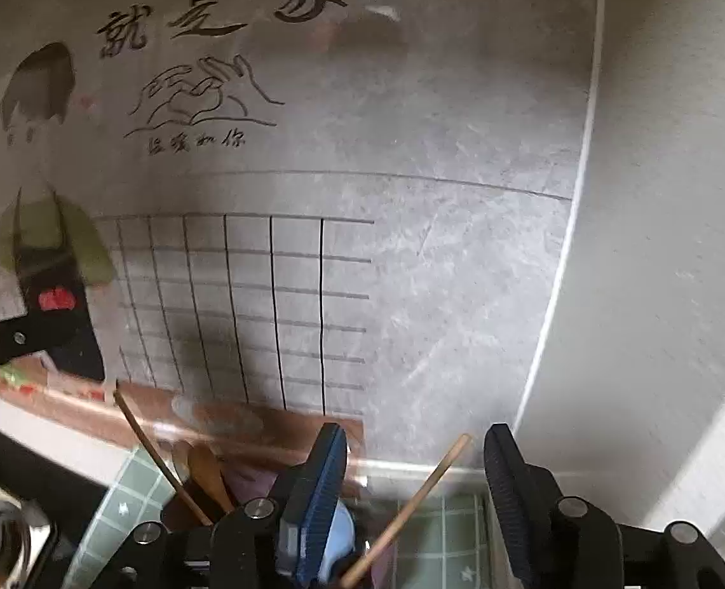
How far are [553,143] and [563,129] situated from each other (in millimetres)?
14

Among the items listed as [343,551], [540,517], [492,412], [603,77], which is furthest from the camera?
[492,412]

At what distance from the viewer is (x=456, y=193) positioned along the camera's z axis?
0.264 metres

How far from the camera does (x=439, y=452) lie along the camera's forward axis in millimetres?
371

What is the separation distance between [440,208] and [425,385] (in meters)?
0.157

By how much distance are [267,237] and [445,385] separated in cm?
19.7

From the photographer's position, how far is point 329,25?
0.226 metres

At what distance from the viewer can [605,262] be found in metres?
0.202

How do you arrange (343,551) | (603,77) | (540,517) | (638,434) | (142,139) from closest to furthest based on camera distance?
(540,517) → (638,434) → (603,77) → (343,551) → (142,139)

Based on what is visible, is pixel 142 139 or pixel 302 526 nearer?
pixel 302 526

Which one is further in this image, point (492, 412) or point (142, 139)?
point (492, 412)

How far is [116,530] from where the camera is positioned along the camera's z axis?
1.061 feet

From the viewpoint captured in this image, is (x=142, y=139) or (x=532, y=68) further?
(x=142, y=139)

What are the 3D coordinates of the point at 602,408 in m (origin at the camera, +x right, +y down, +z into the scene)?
(0.134, 0.062, 0.183)

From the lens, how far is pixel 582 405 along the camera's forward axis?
0.210m

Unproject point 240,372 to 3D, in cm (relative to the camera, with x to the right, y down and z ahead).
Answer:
(-12.1, 7.4, 36.5)

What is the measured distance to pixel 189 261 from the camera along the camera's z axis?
32.1 cm

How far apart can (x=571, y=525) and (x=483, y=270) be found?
23.8 cm

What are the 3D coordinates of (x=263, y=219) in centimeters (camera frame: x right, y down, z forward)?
(-7.8, -5.9, 29.5)

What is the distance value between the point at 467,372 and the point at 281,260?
0.183 metres

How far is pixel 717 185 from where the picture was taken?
98 mm

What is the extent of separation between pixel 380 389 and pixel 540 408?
0.469 ft

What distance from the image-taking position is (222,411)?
0.392 meters
